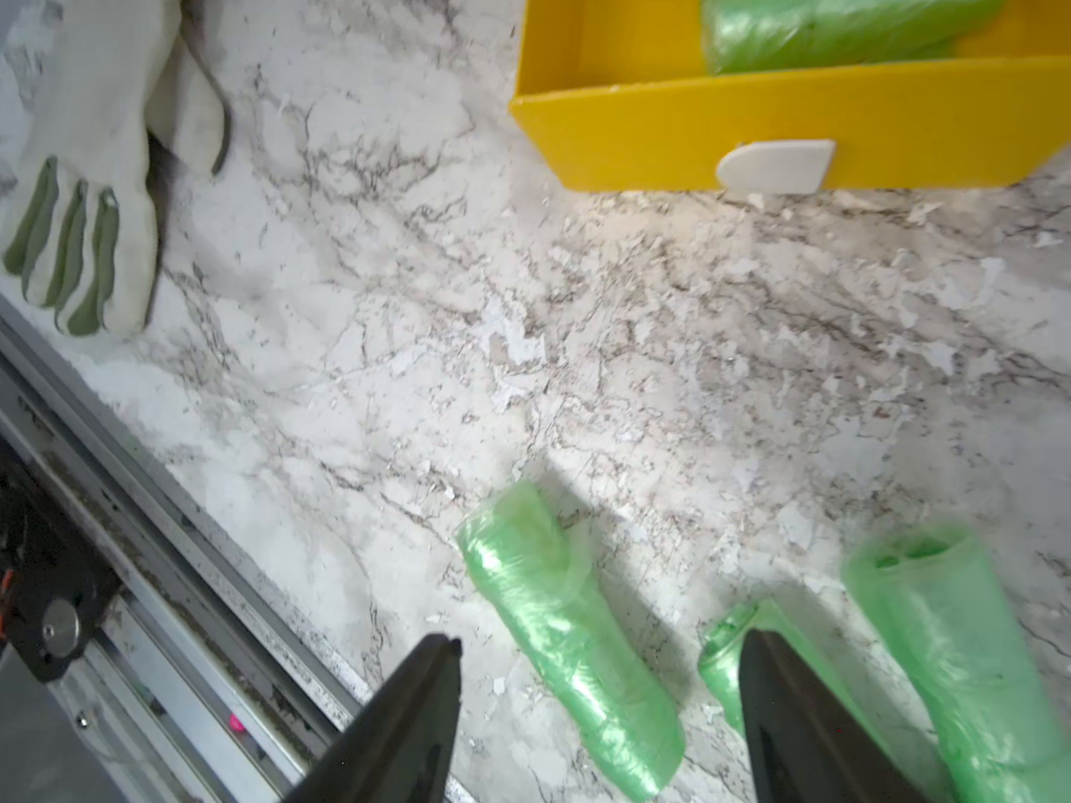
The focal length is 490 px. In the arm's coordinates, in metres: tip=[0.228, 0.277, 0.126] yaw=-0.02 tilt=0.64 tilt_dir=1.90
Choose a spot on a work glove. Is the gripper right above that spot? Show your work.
Work glove: at (91, 217)
Going straight down, the gripper lands at: (659, 550)
Offset right in the image ≈ -0.355 m
Offset up in the image ≈ 0.174 m
Image right, in the arm's axes = (cos(yaw), sin(yaw)) = (cos(-0.02), sin(-0.02)) = (1.000, -0.020)
Image up, in the arm's axes = (-sin(yaw), cos(yaw)) = (0.020, 1.000)
Move = offset right · image right + offset up · image up = -0.355 · (1.000, -0.020) + 0.174 · (0.020, 1.000) = (-0.352, 0.181) m
New position = tip + move = (0.228, 0.277) + (-0.352, 0.181) = (-0.124, 0.458) m
Distance to move = √((-0.352)² + 0.181²) = 0.396 m
Lined up (within 0.02 m)? 0.396 ≥ 0.02, so no
